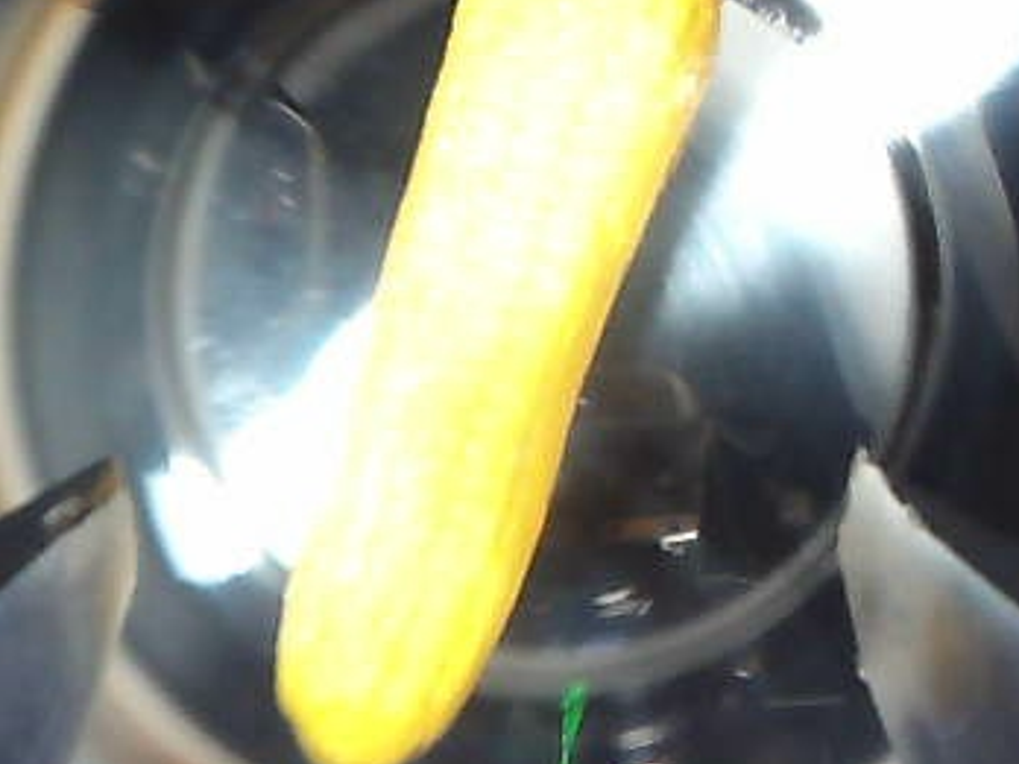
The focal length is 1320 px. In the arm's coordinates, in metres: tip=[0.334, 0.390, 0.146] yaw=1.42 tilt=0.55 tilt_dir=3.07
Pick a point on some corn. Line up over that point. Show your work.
Corn: at (510, 314)
Where the gripper would land: (500, 488)
Gap right in the picture: about 0.001 m
Gap up in the picture: about 0.023 m
Picture right, in the arm's axes = (cos(yaw), sin(yaw)) = (cos(1.42), sin(1.42)) = (0.150, 0.989)
Picture up, in the arm's axes = (-sin(yaw), cos(yaw)) = (-0.989, 0.150)
Move = gap right * picture right + gap up * picture up = 0.001 * (0.150, 0.989) + 0.023 * (-0.989, 0.150) = (-0.023, 0.004) m
New position = tip + move = (0.334, 0.390) + (-0.023, 0.004) = (0.311, 0.394) m
Length of the move = sqrt((-0.023)^2 + 0.004^2) = 0.023 m
Already lined up (within 0.02 m)? 0.023 >= 0.02, so no
